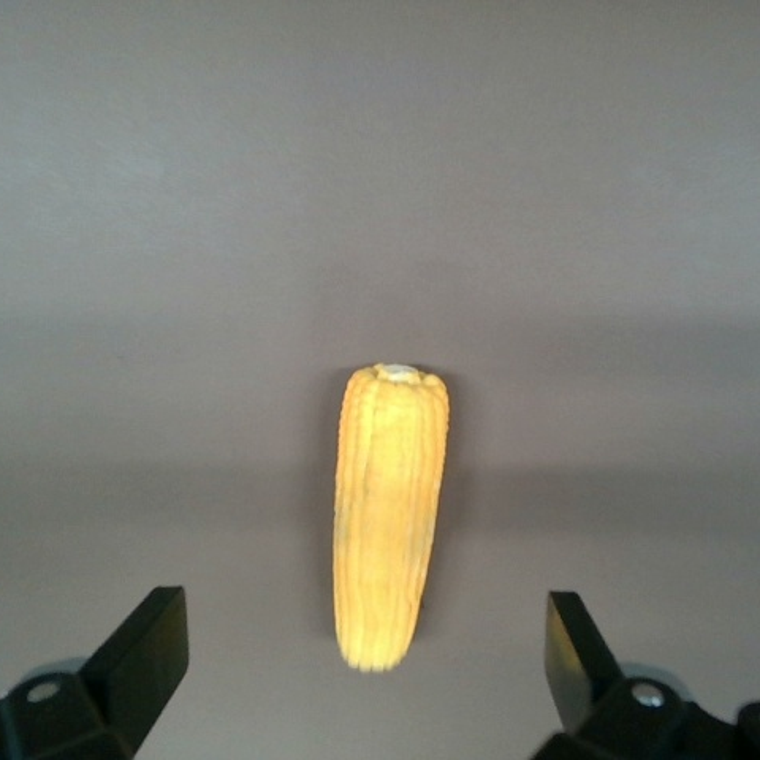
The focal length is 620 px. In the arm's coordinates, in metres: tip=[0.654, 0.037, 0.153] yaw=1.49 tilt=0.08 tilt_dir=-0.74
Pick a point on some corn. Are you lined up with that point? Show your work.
Corn: pixel (396, 407)
Going straight down, the gripper lands at: (397, 471)
Error right in the image: about 0.001 m
Error up in the image: about 0.029 m
Image right, in the arm's axes = (cos(yaw), sin(yaw)) = (cos(1.49), sin(1.49)) = (0.081, 0.997)
Image up, in the arm's axes = (-sin(yaw), cos(yaw)) = (-0.997, 0.081)
Move = error right * image right + error up * image up = 0.001 * (0.081, 0.997) + 0.029 * (-0.997, 0.081) = (-0.029, 0.003) m
Goal = tip + move = (0.654, 0.037) + (-0.029, 0.003) = (0.625, 0.040) m
Distance to move = sqrt((-0.029)^2 + 0.003^2) = 0.029 m
Lined up (within 0.02 m)? 0.029 >= 0.02, so no
